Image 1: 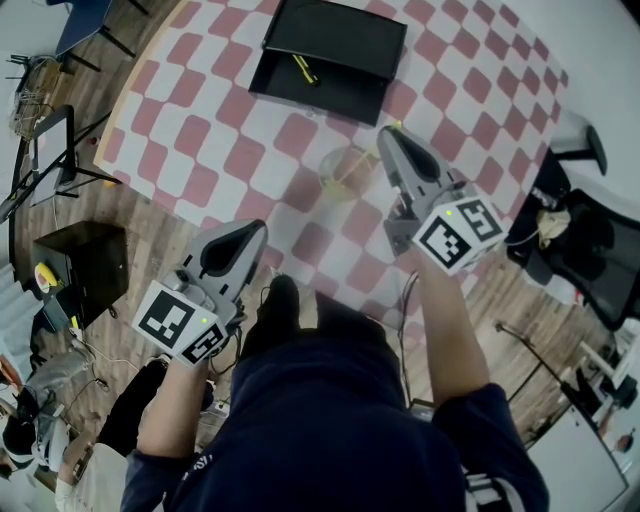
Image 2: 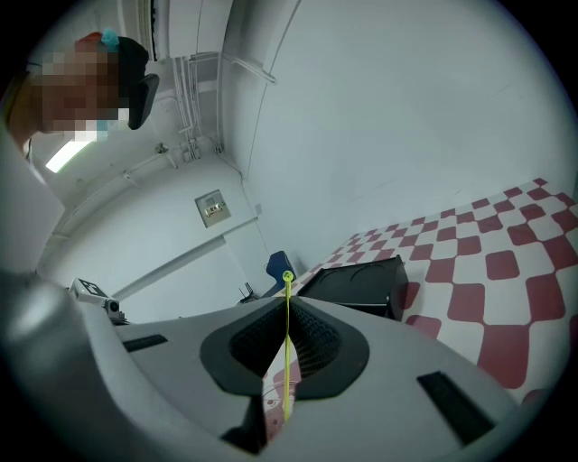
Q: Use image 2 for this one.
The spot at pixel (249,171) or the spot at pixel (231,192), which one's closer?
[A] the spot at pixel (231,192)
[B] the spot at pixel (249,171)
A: B
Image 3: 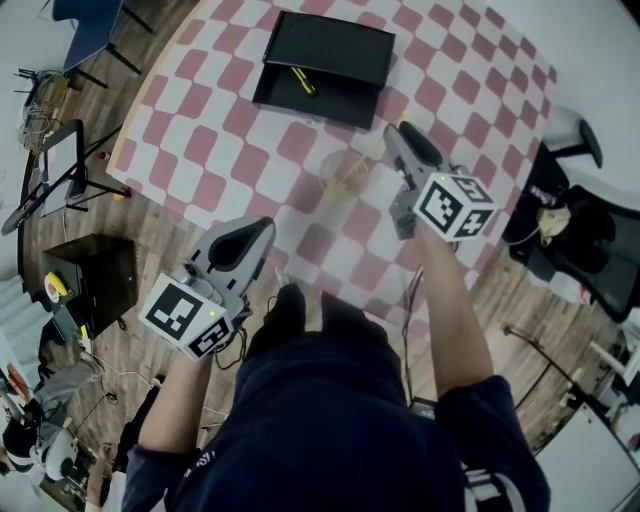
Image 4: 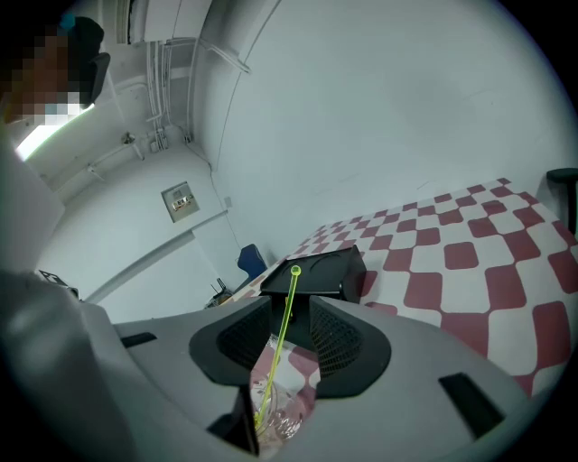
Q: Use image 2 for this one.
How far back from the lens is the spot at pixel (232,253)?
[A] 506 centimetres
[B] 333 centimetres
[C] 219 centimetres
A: C
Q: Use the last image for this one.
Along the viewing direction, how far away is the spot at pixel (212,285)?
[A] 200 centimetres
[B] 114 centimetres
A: A
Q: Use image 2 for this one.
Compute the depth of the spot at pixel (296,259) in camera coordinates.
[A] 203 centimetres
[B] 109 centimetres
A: A
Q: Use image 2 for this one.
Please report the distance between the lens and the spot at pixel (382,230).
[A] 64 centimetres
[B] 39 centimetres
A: A
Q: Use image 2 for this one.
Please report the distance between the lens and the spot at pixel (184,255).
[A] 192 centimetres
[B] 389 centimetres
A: A
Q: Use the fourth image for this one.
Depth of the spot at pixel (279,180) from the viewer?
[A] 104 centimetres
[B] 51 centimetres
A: A
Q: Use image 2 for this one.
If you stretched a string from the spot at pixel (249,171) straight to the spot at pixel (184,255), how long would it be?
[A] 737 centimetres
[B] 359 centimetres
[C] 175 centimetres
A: C
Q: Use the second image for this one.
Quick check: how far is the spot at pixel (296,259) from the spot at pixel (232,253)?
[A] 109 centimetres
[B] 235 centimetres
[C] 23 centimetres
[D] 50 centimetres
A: A
